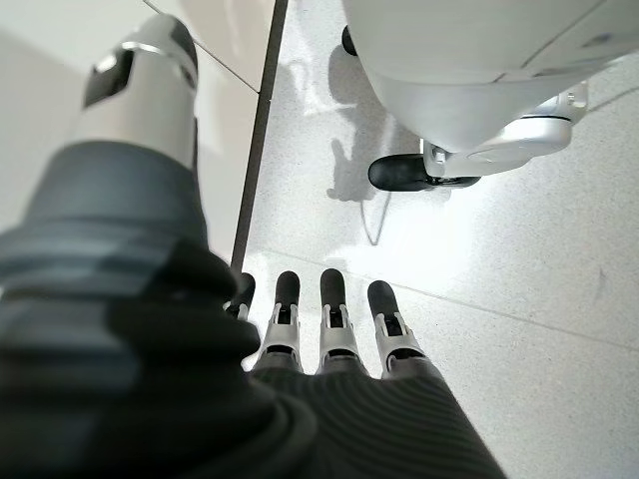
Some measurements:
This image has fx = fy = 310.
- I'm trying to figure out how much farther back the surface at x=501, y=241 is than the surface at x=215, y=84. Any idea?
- 9.1 cm
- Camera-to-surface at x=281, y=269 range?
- 66.1 cm
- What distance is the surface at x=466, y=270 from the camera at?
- 58.2 cm
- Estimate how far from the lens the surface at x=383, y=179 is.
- 59.0 cm
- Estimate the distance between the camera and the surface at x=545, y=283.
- 55.2 cm
